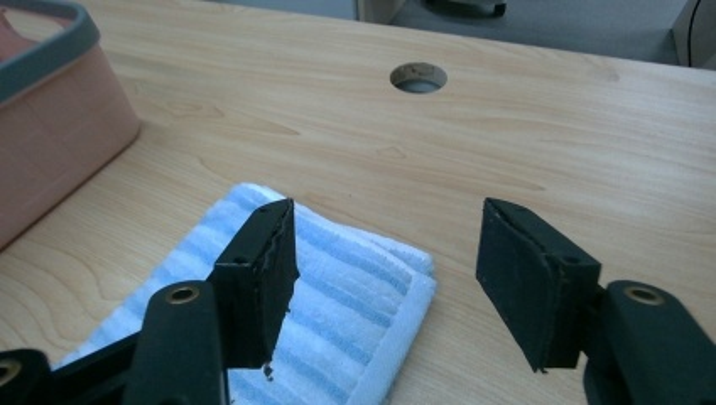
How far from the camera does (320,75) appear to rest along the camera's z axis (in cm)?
33.2

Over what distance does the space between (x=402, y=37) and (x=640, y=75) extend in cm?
21.0

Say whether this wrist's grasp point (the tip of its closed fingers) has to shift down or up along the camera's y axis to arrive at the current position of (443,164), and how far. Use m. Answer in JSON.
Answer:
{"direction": "up", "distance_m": 0.032}

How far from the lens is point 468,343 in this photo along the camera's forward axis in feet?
0.571

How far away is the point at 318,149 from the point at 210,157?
80mm

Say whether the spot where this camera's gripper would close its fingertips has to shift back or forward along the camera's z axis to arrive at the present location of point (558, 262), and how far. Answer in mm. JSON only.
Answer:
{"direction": "back", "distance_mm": 43}

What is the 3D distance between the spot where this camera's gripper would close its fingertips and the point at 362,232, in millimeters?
87

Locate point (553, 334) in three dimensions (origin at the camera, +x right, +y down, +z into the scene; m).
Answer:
(0.038, 0.026, 0.071)

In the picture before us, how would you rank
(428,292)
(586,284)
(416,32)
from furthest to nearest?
(416,32), (428,292), (586,284)

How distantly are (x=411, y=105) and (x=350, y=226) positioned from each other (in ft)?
0.420

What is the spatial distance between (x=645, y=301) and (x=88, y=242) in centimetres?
27.1

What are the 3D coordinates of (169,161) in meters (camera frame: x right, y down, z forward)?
(-0.138, -0.030, 0.268)

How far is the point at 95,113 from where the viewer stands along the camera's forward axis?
247 millimetres

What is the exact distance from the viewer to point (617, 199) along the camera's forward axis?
0.730 feet

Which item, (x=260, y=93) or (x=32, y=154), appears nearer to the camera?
(x=32, y=154)

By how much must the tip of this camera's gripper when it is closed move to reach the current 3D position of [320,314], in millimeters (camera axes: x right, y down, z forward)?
(-26, 46, 58)

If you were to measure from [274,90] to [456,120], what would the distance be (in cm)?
15.8

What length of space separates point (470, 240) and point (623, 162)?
12.6cm

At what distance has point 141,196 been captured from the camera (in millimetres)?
248

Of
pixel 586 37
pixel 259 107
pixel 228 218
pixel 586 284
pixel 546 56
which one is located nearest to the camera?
pixel 586 284

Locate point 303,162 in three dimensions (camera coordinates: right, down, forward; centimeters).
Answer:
(-3.8, -2.8, 25.9)

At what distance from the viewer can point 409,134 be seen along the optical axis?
0.893ft

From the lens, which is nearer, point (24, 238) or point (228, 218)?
point (228, 218)

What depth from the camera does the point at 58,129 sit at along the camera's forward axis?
228 millimetres

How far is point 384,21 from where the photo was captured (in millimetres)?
1559

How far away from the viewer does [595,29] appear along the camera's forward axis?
147.6cm

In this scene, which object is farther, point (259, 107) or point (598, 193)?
point (259, 107)
